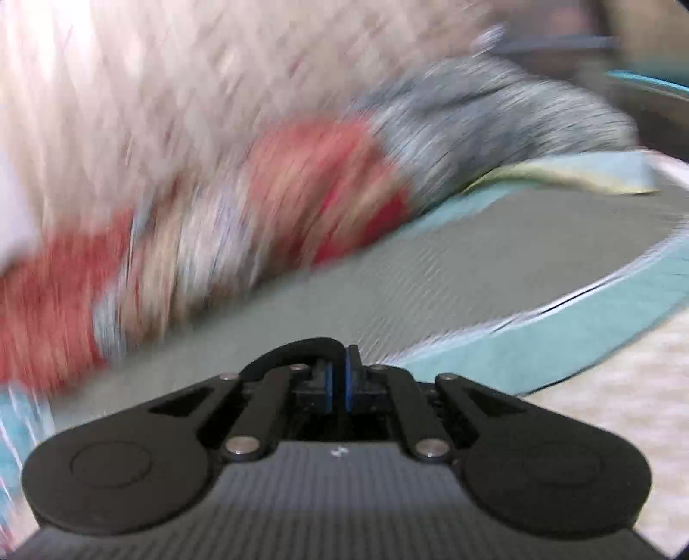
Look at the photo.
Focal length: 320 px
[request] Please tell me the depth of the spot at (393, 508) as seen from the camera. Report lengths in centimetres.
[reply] 4 cm
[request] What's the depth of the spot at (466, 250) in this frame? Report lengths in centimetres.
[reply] 39 cm
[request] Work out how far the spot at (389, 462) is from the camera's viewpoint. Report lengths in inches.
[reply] 2 in
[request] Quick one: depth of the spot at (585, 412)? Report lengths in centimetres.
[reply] 17 cm
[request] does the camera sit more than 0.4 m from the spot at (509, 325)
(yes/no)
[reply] no
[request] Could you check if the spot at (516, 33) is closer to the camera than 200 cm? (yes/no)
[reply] yes
